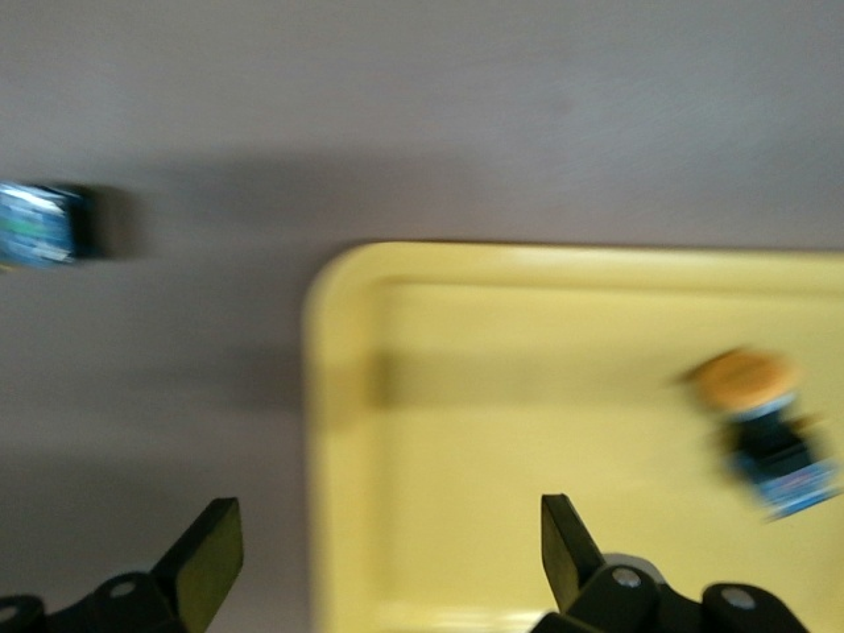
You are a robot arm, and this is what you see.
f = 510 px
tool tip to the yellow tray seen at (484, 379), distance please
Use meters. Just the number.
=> 0.110
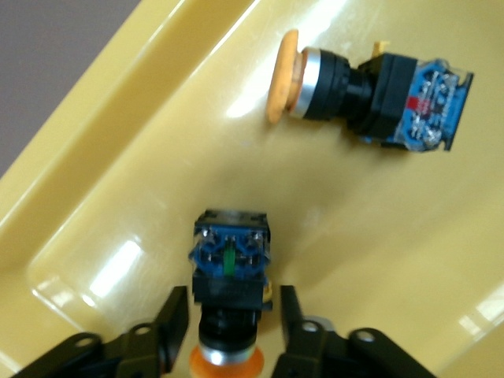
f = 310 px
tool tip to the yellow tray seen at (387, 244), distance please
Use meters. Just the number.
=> 0.089
